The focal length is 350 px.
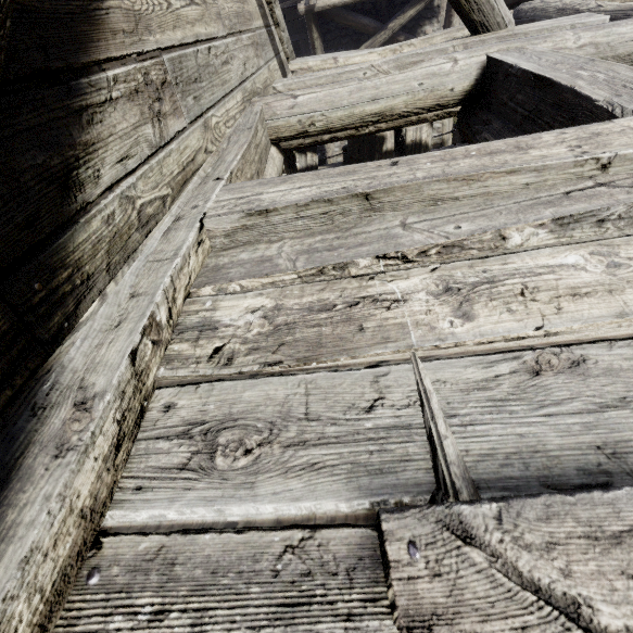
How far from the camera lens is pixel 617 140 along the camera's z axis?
147cm

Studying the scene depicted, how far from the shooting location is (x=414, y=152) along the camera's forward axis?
197 inches

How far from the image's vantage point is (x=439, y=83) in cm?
312

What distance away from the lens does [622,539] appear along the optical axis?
1.93 feet

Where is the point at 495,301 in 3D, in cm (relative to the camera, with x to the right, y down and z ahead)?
(57, -5, 110)

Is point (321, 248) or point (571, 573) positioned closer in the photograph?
point (571, 573)

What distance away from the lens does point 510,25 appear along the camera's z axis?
425cm

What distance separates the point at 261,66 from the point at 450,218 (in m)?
3.82

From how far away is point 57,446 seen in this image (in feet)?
2.60

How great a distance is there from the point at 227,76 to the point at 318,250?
2.23 meters

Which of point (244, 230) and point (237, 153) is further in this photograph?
point (237, 153)

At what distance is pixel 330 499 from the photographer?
0.79 m

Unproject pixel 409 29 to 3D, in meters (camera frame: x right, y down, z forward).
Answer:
(3.43, -10.55, 12.35)

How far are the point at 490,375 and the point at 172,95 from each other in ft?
6.60

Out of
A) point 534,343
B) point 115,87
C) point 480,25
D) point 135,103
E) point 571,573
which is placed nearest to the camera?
point 571,573

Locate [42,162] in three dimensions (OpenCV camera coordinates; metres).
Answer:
(-0.80, -0.45, 1.00)

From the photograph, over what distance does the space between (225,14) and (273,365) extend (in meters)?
3.34

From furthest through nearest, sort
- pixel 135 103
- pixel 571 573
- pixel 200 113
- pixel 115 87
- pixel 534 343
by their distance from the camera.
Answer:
pixel 200 113 → pixel 135 103 → pixel 115 87 → pixel 534 343 → pixel 571 573

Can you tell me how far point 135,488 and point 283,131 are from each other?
11.2 feet

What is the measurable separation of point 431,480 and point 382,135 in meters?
7.87

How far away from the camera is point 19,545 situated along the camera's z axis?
0.65m

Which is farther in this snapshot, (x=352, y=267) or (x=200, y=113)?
(x=200, y=113)

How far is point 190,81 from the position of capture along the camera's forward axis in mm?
2042
